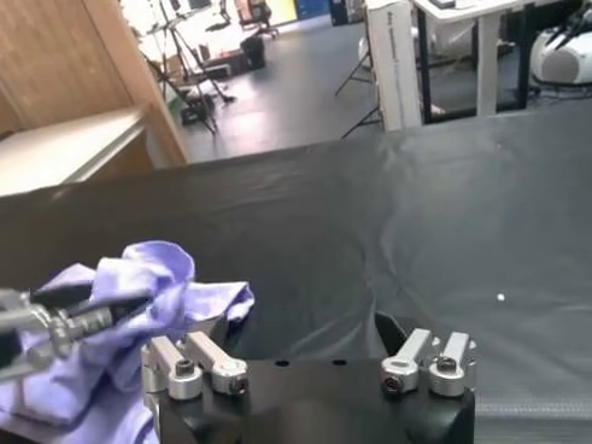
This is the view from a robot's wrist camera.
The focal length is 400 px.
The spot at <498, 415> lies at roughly 0.3 m from the camera.
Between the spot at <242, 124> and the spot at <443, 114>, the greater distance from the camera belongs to the spot at <242, 124>.
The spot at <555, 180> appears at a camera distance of 0.5 m.
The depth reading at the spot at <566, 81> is 2.4 m.
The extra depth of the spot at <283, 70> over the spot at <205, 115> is 0.7 m.
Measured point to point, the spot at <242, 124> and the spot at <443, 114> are 1.7 m apart.
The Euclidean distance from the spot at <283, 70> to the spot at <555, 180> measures 4.5 m.
